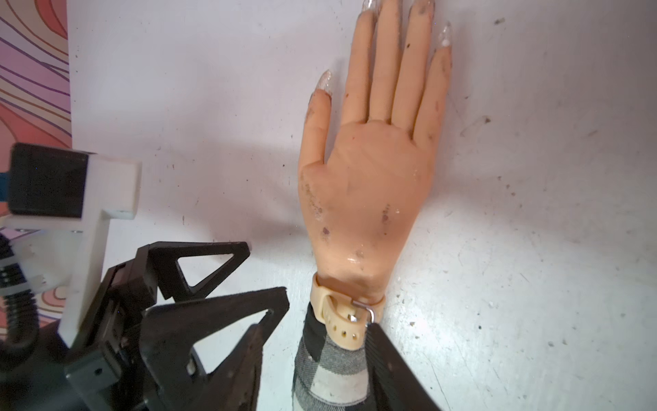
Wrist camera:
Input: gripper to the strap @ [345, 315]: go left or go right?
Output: Right!
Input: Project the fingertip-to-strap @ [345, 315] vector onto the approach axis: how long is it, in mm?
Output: About 39 mm, forward only.
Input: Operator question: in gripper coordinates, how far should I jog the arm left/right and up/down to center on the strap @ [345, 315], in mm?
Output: It's 16 mm right and 35 mm down in the gripper's frame.
